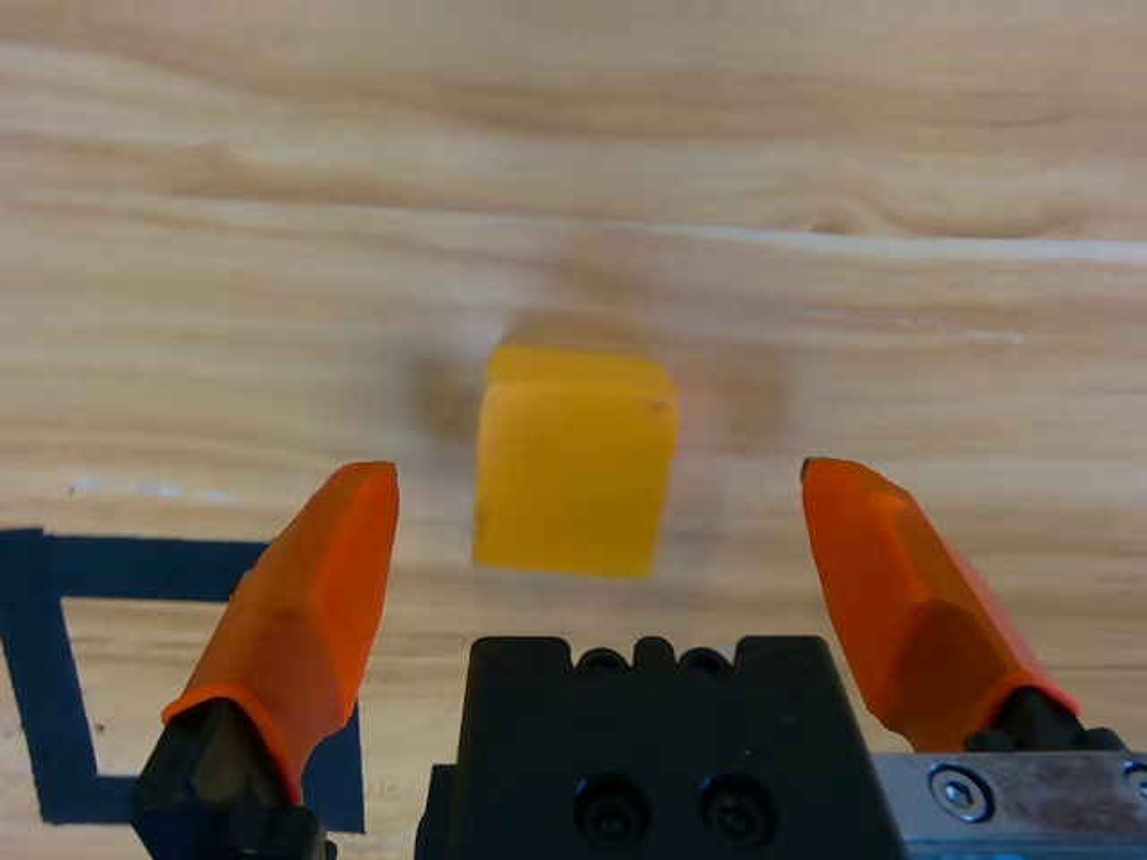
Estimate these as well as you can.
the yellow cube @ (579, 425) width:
0.04 m
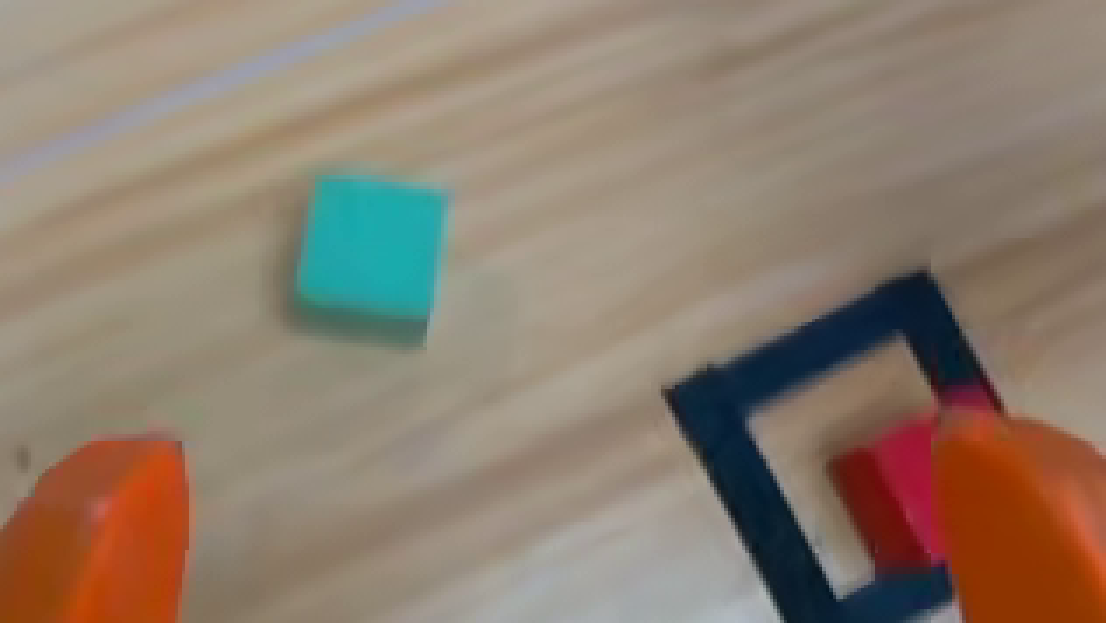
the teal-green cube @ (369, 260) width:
0.04 m
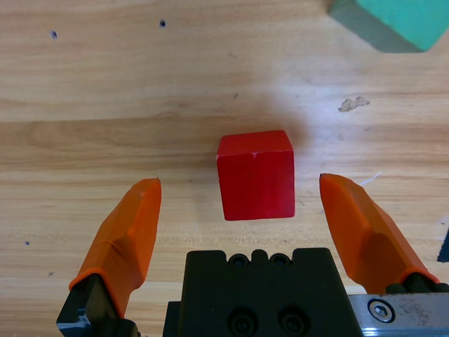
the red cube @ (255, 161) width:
0.04 m
